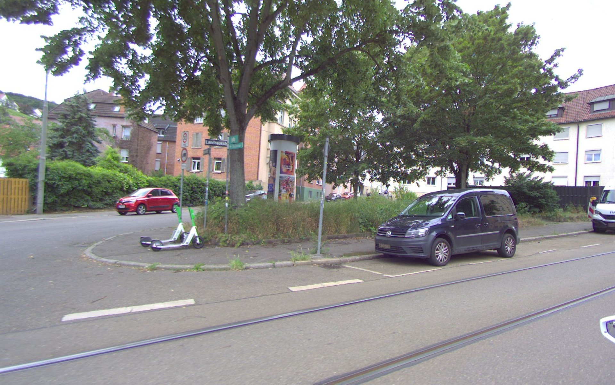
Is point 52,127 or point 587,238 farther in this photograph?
point 52,127

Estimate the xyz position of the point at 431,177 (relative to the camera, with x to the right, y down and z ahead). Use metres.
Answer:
(19.94, -2.68, 51.65)

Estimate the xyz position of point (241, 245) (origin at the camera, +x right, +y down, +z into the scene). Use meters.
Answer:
(-1.84, 1.31, 8.55)

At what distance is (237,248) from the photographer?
817 centimetres

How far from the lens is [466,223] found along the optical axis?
7727 millimetres

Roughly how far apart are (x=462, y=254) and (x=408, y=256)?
58.3 inches

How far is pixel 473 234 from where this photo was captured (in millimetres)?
7799

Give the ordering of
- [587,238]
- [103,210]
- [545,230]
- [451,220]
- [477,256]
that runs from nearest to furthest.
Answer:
[451,220] → [477,256] → [587,238] → [545,230] → [103,210]

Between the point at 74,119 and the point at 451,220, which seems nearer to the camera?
the point at 451,220

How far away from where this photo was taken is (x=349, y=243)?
9.30 meters

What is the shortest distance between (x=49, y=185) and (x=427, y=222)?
19.3m

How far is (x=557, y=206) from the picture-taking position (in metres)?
19.1

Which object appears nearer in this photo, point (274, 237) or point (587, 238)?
point (274, 237)

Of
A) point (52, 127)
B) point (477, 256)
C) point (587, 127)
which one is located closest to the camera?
point (477, 256)

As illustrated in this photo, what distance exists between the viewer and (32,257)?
22.8ft

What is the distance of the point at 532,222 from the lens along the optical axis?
53.2 feet

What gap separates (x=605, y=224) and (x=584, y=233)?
2.50 m

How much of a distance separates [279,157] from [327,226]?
20.0 ft

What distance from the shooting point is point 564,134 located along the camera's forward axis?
37789 mm

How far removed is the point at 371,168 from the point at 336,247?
52.6 ft

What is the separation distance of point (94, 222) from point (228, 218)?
704 cm

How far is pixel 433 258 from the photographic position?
703 centimetres

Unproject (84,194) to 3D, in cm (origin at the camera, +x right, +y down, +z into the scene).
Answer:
(-1330, -4, 1858)
